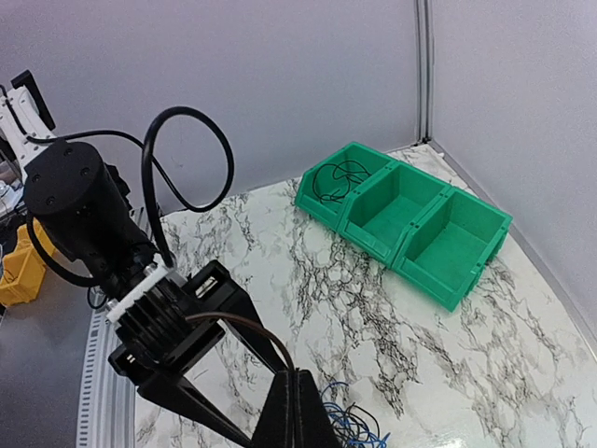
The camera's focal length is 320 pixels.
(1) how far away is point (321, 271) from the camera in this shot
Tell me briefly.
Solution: 54 centimeters or so.
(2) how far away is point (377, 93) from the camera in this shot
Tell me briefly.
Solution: 71 centimeters or so.
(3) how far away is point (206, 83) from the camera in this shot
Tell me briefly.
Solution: 62 centimeters or so.
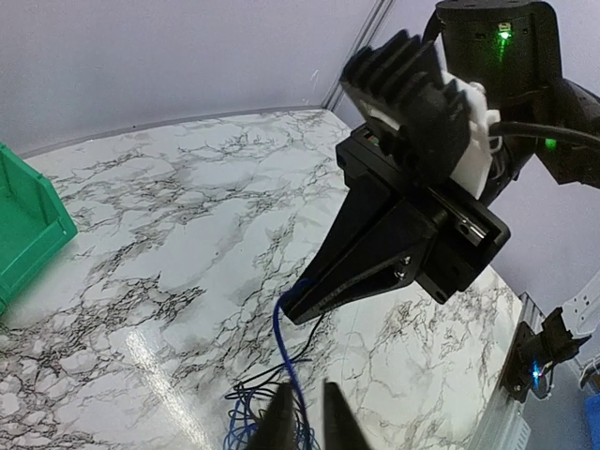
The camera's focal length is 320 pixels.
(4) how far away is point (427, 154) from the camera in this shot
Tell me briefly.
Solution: 10 centimeters or so.
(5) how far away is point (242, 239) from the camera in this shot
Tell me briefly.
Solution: 42 centimeters or so.
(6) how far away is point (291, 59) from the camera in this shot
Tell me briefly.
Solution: 63 centimeters or so.
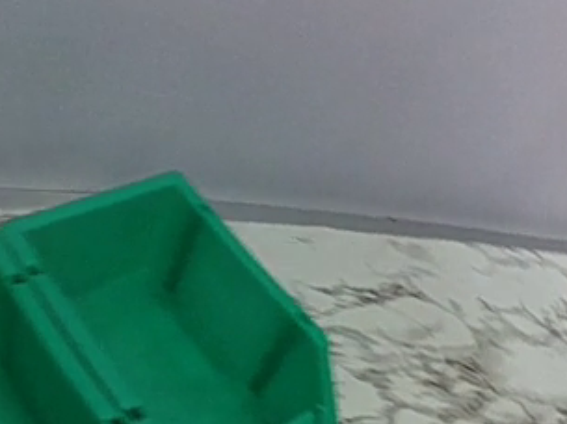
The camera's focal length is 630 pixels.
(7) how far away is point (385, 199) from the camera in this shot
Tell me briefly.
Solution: 57 centimeters or so.
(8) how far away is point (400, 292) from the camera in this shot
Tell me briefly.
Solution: 50 centimeters or so.
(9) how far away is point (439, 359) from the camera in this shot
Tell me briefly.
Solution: 46 centimeters or so.
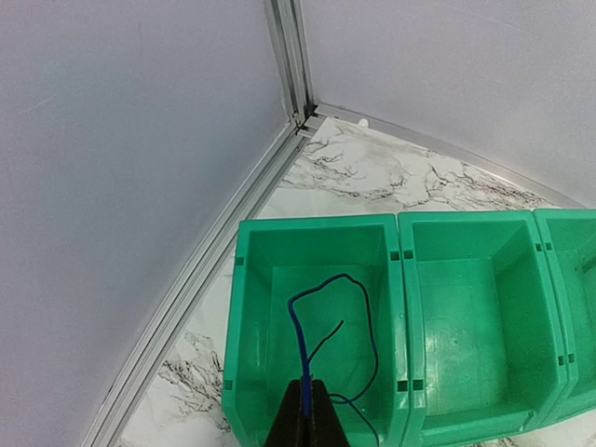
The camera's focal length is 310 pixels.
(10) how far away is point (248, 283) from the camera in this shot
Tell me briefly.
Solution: 23 centimeters or so.
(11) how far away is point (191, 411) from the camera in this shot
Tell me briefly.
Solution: 25 centimeters or so.
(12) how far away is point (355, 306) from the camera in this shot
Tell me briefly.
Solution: 28 centimeters or so.
